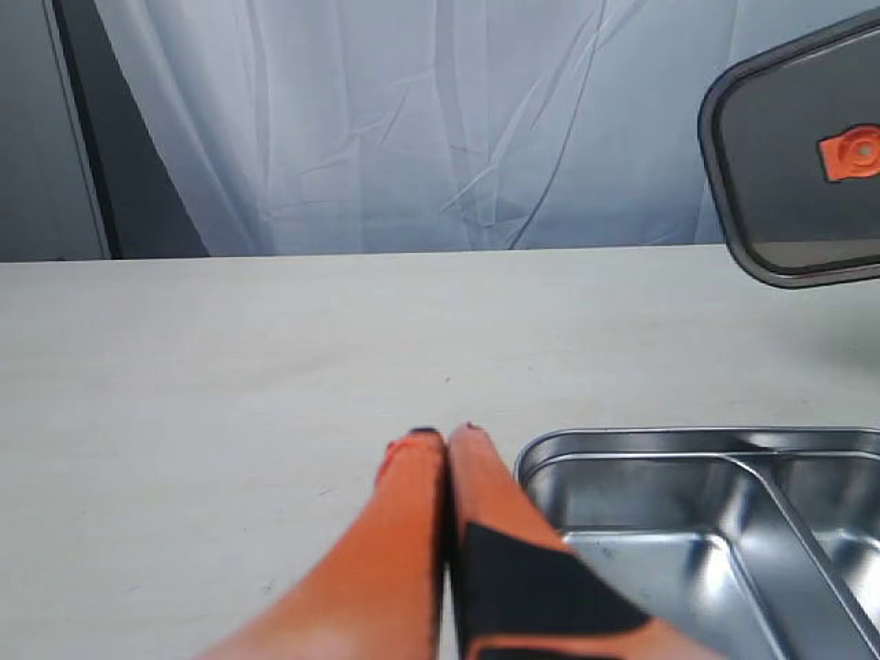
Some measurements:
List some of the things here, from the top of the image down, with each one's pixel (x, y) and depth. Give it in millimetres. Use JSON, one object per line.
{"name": "white curtain", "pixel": [281, 127], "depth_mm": 715}
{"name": "metal compartment lunch box", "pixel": [754, 543], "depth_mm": 337}

